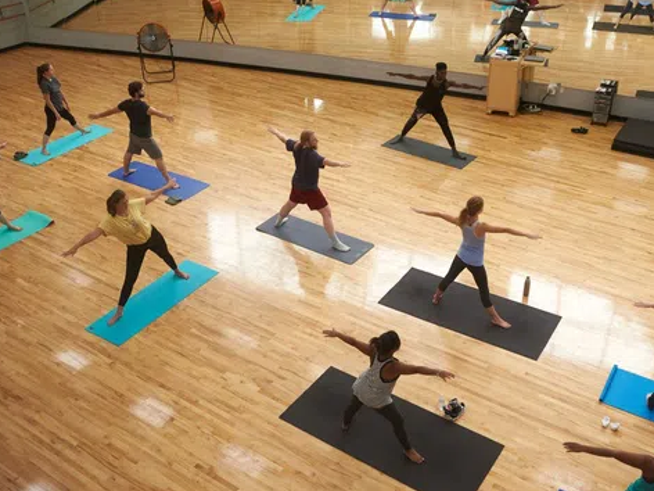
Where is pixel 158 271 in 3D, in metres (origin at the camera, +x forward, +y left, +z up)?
(7.01, 1.72, -0.27)

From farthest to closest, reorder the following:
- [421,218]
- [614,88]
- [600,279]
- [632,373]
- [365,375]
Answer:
[614,88], [421,218], [600,279], [632,373], [365,375]

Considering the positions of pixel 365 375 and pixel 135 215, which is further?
pixel 135 215

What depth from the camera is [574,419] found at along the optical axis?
494cm

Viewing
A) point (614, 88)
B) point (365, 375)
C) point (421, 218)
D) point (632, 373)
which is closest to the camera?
point (365, 375)

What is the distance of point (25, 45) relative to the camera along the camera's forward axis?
1508cm

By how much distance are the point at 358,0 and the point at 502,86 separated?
3231 millimetres

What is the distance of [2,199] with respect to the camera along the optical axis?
8579 mm

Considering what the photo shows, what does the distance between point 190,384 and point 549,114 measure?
7.34 m

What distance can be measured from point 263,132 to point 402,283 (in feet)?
14.6

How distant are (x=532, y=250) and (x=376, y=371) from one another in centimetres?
333

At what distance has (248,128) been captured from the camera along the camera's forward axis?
10275 millimetres

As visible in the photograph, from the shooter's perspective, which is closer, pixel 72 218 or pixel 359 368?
pixel 359 368

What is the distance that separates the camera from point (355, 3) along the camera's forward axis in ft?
38.5

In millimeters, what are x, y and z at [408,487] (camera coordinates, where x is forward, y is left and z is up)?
(4499, -562, -1676)

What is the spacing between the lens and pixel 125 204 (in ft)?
18.9

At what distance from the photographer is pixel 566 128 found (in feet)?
32.0

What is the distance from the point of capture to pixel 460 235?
7.35m

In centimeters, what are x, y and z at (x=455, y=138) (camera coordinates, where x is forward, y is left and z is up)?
(963, -188, 156)

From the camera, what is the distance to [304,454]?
15.8 feet

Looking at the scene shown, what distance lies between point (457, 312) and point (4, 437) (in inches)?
151

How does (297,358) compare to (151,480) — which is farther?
(297,358)

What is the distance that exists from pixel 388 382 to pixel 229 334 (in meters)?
2.14
